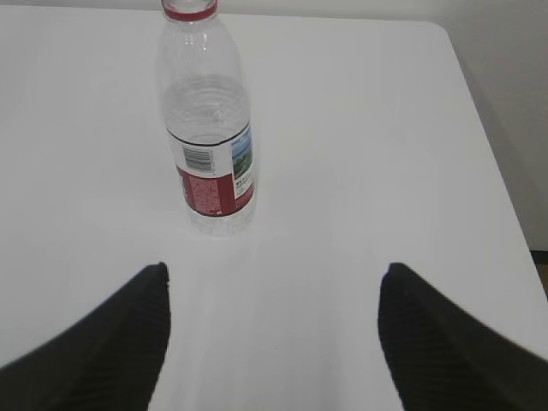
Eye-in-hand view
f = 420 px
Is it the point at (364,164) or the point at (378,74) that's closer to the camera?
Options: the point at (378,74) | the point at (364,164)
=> the point at (364,164)
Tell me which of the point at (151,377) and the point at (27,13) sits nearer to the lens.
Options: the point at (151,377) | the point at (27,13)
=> the point at (151,377)
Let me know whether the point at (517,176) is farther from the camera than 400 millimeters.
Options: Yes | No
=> Yes
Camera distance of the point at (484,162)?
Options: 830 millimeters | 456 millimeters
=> 456 millimeters
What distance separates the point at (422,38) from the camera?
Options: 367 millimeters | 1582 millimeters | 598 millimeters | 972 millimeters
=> 598 millimeters
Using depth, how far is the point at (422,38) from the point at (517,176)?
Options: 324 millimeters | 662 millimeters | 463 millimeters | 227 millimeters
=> 463 millimeters
